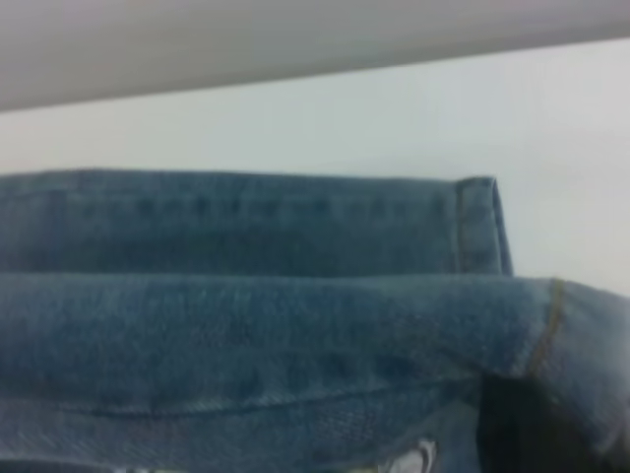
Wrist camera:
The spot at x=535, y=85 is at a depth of 33.9 cm.
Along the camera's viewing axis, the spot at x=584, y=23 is 39.2 cm out.
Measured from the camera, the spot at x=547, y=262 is 28.5 cm away.
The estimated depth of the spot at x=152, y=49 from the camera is 39.8 cm.
